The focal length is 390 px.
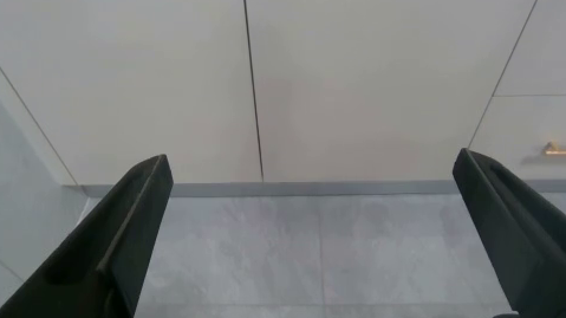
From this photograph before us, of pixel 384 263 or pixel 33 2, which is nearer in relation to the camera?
pixel 33 2

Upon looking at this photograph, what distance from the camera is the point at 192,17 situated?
1.787ft

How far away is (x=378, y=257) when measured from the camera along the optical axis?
0.816 m

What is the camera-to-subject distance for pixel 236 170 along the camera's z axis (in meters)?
0.795

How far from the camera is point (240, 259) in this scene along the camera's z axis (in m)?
0.834

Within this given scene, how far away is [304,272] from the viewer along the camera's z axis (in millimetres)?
801

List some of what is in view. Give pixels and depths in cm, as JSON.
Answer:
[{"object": "cabinet doors", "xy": [252, 71], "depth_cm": 61.3}, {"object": "floor", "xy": [299, 273], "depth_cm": 79.9}]

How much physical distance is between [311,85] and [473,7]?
255 mm

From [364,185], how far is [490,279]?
337 mm

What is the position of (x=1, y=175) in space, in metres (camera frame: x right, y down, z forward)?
(-0.497, 0.029, 0.669)

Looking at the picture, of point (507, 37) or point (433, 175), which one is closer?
point (507, 37)

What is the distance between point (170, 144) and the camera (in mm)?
737

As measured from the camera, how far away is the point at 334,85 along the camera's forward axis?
2.079 ft

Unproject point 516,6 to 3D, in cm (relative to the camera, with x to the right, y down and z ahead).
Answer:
(32.5, -21.1, 53.2)

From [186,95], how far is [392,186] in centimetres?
53.8

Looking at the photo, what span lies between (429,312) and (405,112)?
390 millimetres

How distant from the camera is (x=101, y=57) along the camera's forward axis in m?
0.595
